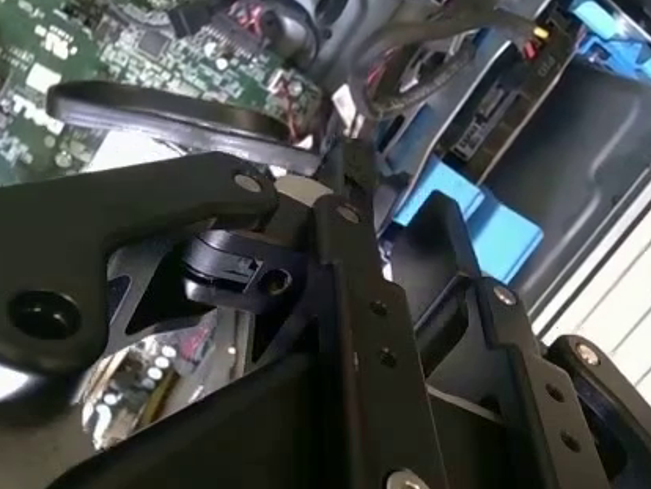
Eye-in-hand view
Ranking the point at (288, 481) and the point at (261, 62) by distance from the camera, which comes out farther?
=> The point at (261, 62).
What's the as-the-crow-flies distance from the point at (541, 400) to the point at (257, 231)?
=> 5.2 cm.
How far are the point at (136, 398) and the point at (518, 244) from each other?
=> 26.8 cm.
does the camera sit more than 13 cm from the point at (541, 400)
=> No.
